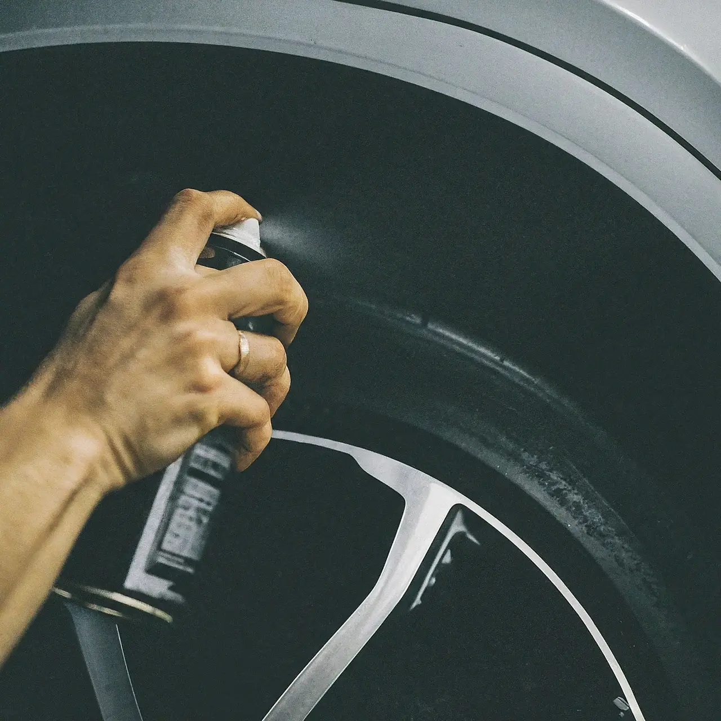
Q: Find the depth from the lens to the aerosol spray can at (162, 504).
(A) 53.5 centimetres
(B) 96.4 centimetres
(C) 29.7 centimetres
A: A
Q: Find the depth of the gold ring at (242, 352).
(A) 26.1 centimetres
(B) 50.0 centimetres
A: B
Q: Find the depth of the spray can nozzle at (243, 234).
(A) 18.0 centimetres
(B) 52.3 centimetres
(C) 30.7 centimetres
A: B
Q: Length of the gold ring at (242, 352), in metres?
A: 0.020 metres.
